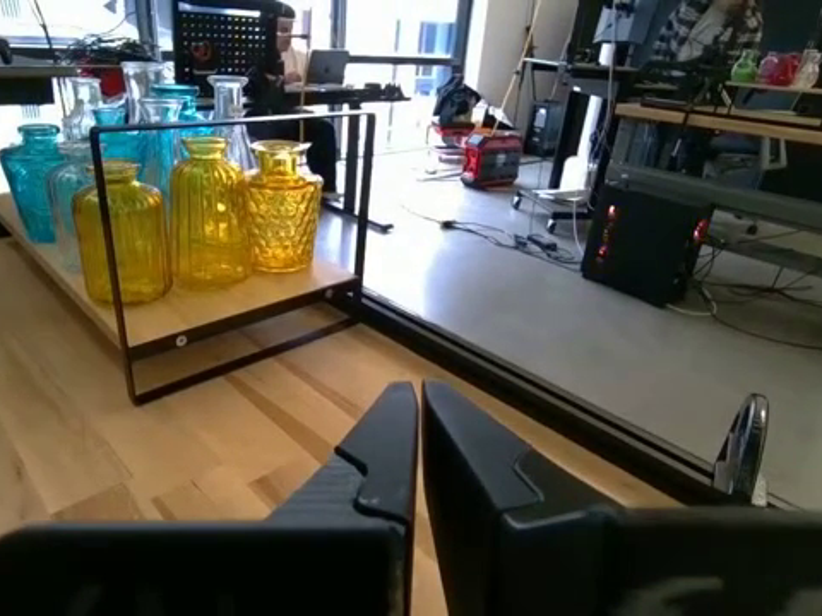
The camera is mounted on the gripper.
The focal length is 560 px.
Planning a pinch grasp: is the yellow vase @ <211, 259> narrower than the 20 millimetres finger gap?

No

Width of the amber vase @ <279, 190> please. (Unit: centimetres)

Roughly 6 centimetres

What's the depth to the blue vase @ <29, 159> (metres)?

Roughly 0.48 metres

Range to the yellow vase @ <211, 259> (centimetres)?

Roughly 43 centimetres

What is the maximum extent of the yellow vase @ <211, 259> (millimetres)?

Roughly 112 millimetres

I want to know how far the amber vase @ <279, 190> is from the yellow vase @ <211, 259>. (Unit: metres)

Roughly 0.08 metres

